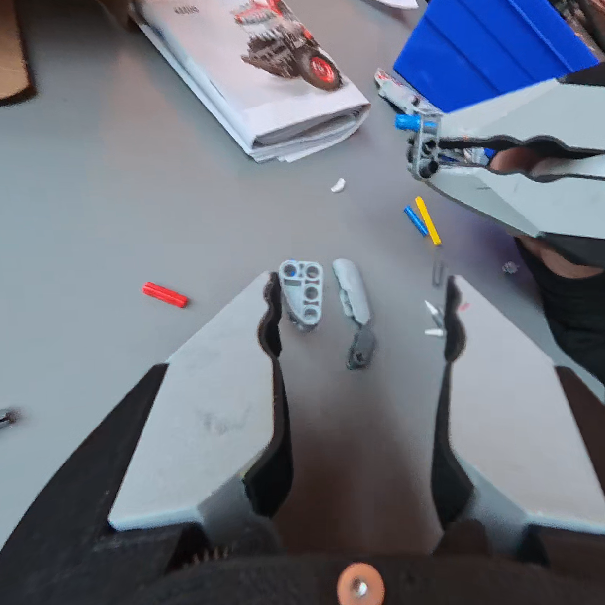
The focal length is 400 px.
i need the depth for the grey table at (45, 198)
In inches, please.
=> roughly 6.5 in
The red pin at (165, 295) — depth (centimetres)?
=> roughly 16.2 cm
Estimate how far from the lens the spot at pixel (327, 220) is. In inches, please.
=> roughly 9.1 in
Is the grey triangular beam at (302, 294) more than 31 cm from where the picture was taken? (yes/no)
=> no
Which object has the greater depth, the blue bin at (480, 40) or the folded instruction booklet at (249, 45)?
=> the blue bin
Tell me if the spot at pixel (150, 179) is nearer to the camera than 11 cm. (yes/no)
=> no
